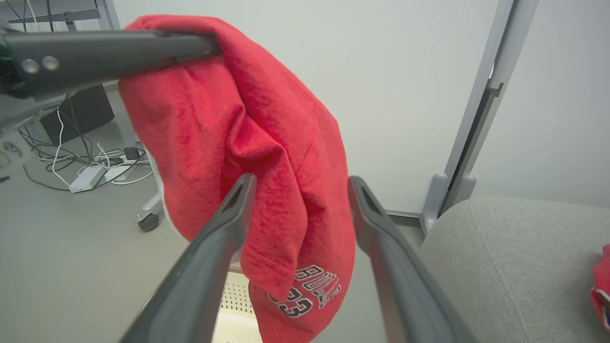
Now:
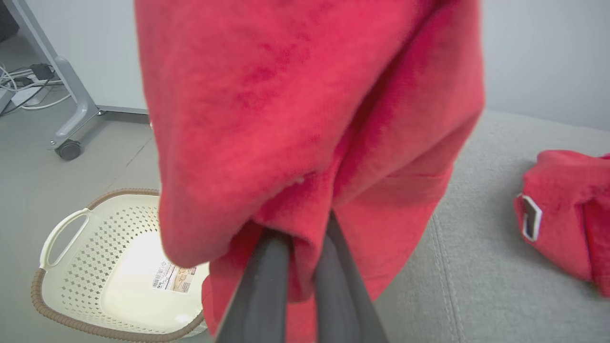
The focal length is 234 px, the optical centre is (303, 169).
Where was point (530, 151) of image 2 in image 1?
[594, 244]
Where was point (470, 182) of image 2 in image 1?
[543, 274]
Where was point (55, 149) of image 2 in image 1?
[139, 222]
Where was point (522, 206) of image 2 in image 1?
[598, 300]
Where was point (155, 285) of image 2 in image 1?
out of view
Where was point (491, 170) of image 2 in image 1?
[560, 262]
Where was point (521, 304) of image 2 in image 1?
out of view
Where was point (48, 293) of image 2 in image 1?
out of view
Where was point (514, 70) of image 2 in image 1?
[559, 158]
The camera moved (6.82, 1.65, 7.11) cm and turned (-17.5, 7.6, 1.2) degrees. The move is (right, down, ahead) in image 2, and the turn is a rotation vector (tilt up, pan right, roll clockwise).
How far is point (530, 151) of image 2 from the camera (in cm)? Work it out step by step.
Same point in image 1: (594, 244)
Lens distortion: too large to triangulate
Depth ≈ 28.3 cm
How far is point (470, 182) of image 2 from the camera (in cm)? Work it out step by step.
Same point in image 1: (543, 274)
Lens distortion: too large to triangulate
Depth ≈ 25.5 cm
